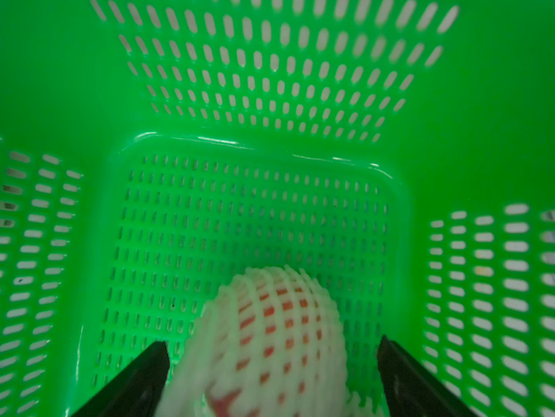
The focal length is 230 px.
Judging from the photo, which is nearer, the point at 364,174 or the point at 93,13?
the point at 93,13

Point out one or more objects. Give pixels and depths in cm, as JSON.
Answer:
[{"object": "rearmost wrapped apple", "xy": [271, 318], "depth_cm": 9.7}]

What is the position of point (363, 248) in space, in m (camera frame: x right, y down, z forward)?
(0.054, 0.024, 0.147)

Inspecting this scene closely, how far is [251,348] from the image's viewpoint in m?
0.09

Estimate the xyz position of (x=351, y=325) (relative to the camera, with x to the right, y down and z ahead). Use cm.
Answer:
(4.5, 6.6, 14.0)

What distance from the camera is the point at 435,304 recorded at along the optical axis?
12.7cm

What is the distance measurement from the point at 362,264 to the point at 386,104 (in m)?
0.09

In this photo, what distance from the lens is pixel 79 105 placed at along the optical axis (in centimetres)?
12.1

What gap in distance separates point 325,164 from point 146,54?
0.11m

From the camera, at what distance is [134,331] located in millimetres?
138

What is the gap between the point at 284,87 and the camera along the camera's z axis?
0.12m

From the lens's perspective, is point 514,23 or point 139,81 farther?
point 139,81

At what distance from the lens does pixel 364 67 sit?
103 mm

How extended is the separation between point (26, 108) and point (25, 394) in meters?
0.13

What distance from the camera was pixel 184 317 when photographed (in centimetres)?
13.9

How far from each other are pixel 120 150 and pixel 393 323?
19.7 centimetres

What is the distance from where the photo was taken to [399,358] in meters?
0.08
